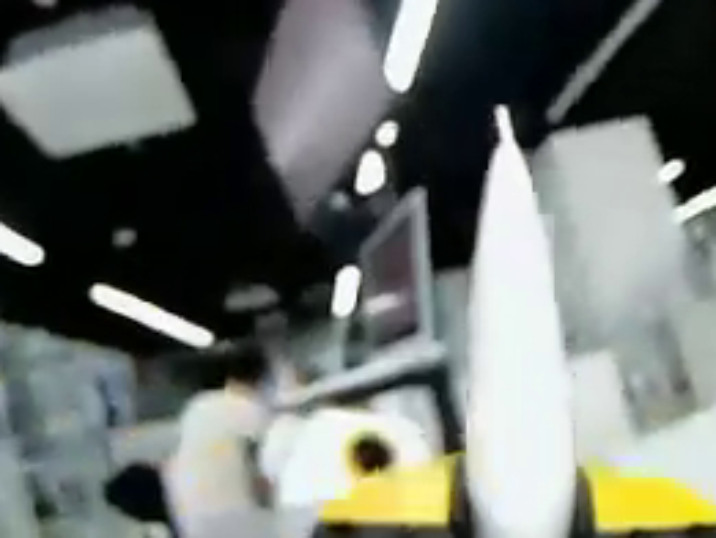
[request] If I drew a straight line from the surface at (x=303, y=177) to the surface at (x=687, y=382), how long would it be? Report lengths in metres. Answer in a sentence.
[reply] The direct distance between the surface at (x=303, y=177) and the surface at (x=687, y=382) works out to 3.27 m.
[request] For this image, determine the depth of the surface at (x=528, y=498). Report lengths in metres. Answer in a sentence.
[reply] From where the picture was taken, the surface at (x=528, y=498) is about 0.09 m away.
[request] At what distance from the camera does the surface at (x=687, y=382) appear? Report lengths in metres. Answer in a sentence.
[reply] From where the picture was taken, the surface at (x=687, y=382) is about 3.37 m away.
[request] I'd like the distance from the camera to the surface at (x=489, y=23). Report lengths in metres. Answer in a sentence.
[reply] The distance between the lens and the surface at (x=489, y=23) is 3.38 m.
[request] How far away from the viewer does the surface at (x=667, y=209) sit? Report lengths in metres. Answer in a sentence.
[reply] Relative to the camera, the surface at (x=667, y=209) sits at a depth of 4.34 m.
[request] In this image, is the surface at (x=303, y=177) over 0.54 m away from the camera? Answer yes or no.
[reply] Yes
